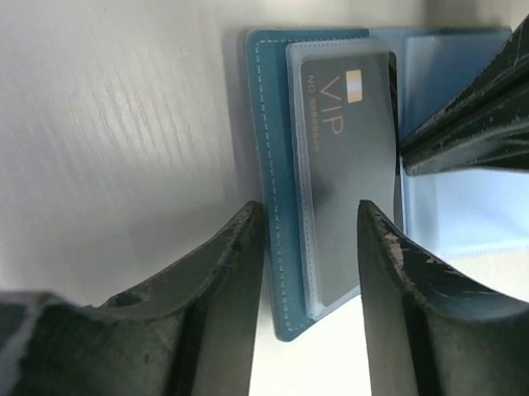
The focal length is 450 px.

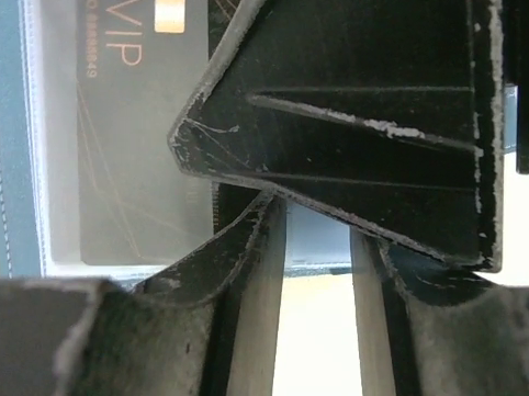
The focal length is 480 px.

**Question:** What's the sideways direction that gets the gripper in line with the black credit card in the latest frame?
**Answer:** Left

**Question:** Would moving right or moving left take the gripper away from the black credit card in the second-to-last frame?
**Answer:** Left

